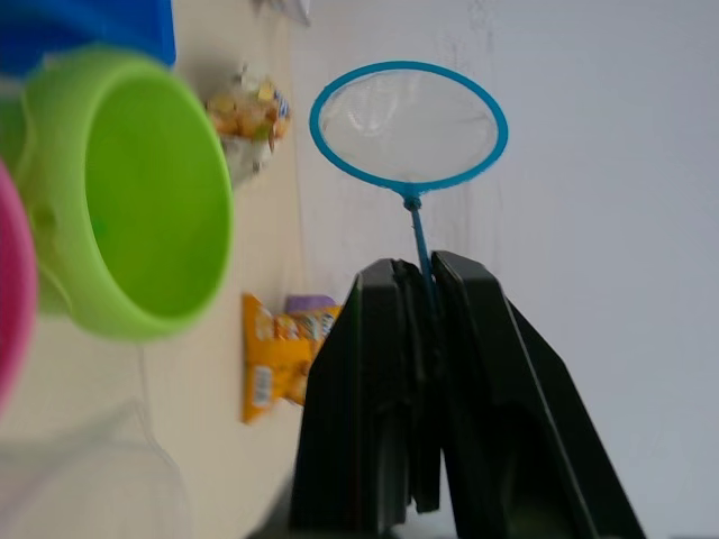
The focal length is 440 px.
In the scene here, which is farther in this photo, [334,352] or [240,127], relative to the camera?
[240,127]

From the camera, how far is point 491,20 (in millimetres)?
659

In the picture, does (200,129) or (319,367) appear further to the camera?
(200,129)

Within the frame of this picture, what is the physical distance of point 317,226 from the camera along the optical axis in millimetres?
732

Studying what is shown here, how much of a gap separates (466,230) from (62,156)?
0.61m

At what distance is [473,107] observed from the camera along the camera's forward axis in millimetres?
175

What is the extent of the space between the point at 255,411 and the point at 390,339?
42.9 centimetres

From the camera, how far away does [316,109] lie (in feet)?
0.56

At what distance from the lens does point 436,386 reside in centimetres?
6.5

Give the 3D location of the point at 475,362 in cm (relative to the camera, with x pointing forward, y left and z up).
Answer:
(6.2, -1.6, -1.3)

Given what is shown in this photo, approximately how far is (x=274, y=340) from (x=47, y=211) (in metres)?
0.33

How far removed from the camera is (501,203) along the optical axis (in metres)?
0.67

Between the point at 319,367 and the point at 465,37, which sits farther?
the point at 465,37

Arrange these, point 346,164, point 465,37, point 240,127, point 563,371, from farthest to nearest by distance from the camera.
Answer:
point 465,37
point 240,127
point 346,164
point 563,371

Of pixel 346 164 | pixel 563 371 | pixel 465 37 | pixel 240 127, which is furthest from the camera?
pixel 465 37

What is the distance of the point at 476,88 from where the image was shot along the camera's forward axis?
0.589 feet

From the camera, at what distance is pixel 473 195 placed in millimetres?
688

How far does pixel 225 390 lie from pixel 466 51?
0.59 metres

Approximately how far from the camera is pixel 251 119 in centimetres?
40.7

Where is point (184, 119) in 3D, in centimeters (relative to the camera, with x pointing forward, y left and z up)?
(21.2, 8.5, 7.1)

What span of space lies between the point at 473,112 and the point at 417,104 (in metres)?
0.02

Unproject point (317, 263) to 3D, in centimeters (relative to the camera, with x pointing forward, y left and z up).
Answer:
(73.6, 7.0, 0.5)

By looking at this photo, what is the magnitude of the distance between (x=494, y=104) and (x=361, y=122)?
0.180ft
